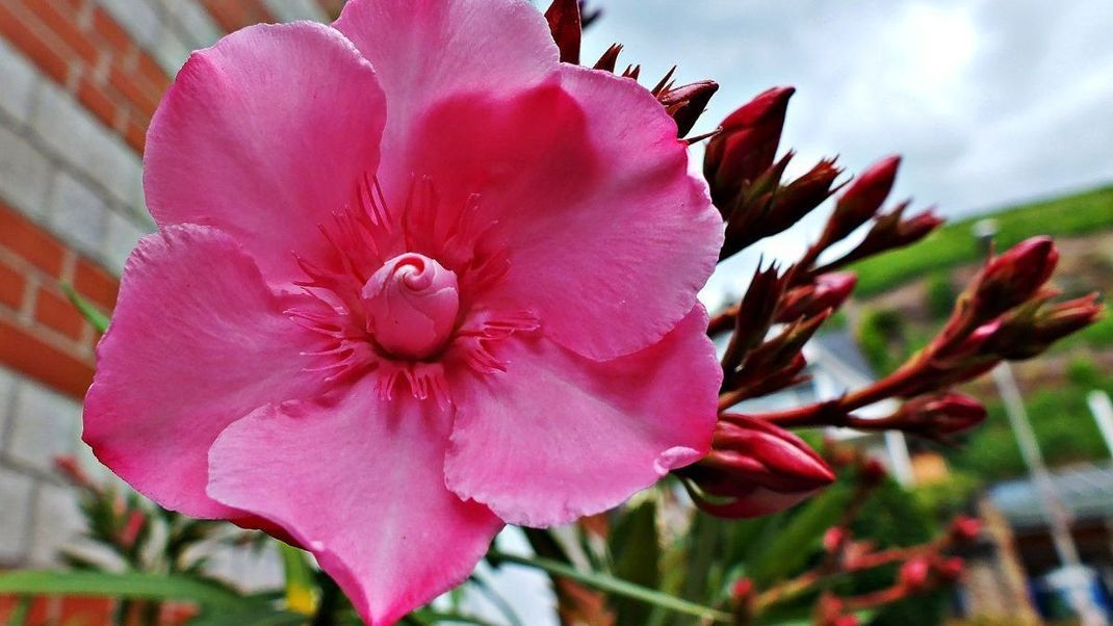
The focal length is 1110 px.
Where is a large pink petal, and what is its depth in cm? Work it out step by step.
Pixel: (580, 204)
Endpoints: (475, 95), (687, 312)
Span in the image = sqrt((687 - 475)^2 + (312 - 95)^2) = 303 px
True span: about 2.4 cm
Distance = focal length * true span / span in the image = 1110 * 2.4 / 303 = 8.8 cm
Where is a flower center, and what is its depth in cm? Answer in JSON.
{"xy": [411, 306], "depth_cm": 9.1}
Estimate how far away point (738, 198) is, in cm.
10.4
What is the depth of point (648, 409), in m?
0.09
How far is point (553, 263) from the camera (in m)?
0.09
